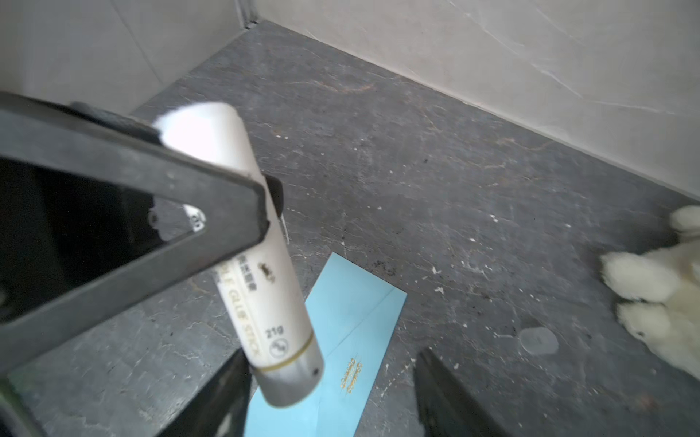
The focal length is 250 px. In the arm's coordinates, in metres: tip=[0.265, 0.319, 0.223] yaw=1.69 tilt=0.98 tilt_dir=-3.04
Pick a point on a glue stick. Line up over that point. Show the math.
Glue stick: pixel (261, 288)
Going straight down, the gripper lands at: (331, 358)
Error right in the picture ≈ -0.021 m
Error up in the picture ≈ 0.018 m
Picture right, in the arm's axes = (cos(yaw), sin(yaw)) = (cos(1.69), sin(1.69)) = (-0.119, 0.993)
Picture up, in the arm's axes = (-sin(yaw), cos(yaw)) = (-0.993, -0.119)
Move = error right * picture right + error up * picture up = -0.021 * (-0.119, 0.993) + 0.018 * (-0.993, -0.119) = (-0.015, -0.023) m
Goal = tip + move = (0.265, 0.319) + (-0.015, -0.023) = (0.250, 0.296) m
Distance to move = sqrt((-0.015)^2 + (-0.023)^2) = 0.027 m
Lined up already (within 0.02 m)? 0.027 >= 0.02, so no
